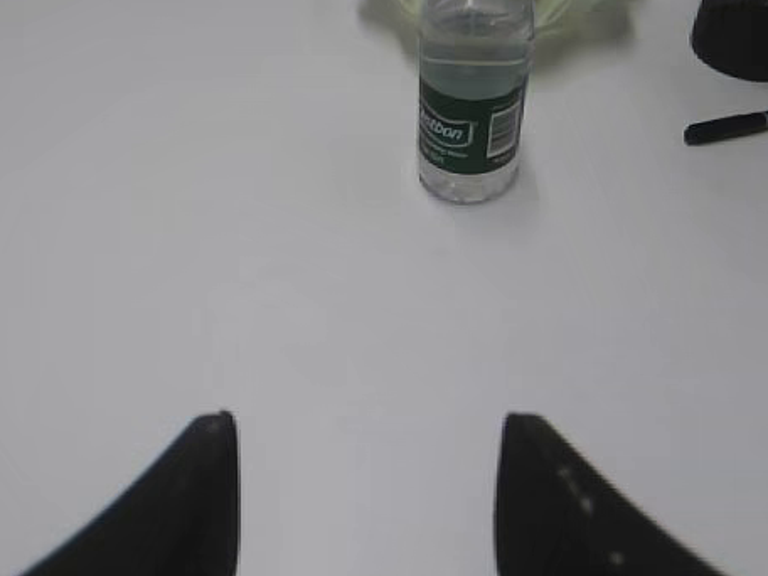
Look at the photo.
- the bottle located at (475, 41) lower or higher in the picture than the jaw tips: Higher
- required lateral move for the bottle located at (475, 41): Right
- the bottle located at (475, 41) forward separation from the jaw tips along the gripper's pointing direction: 31 cm
